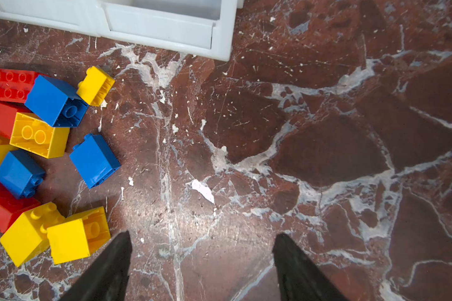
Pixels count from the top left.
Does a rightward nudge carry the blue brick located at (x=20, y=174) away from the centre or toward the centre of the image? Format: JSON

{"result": "toward the centre"}

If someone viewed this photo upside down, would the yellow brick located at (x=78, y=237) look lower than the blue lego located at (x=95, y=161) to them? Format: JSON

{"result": "no"}

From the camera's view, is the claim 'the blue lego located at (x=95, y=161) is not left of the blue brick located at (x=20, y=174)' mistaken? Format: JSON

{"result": "no"}

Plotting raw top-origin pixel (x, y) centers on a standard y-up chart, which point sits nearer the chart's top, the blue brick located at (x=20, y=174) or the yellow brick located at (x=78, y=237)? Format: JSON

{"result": "the yellow brick"}

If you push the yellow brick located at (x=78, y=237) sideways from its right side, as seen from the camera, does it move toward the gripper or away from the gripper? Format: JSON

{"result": "away from the gripper"}

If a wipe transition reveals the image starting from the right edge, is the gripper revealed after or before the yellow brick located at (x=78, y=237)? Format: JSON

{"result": "before"}

